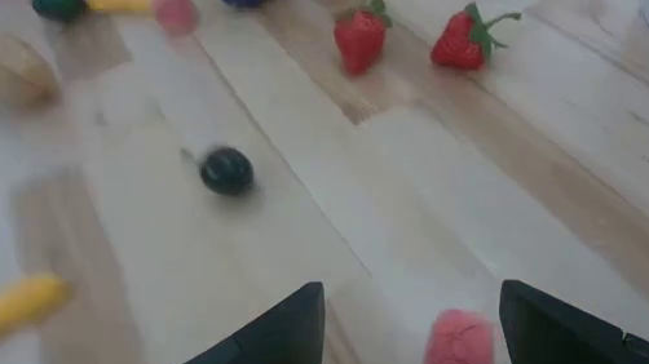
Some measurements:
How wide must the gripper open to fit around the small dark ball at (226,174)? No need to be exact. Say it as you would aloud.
twenty-four millimetres
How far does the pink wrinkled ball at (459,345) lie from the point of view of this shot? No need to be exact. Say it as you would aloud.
one hundred forty-four millimetres
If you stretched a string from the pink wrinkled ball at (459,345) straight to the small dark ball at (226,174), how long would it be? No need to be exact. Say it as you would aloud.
one hundred thirty-two millimetres
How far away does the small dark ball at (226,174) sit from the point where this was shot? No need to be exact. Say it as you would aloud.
two hundred one millimetres
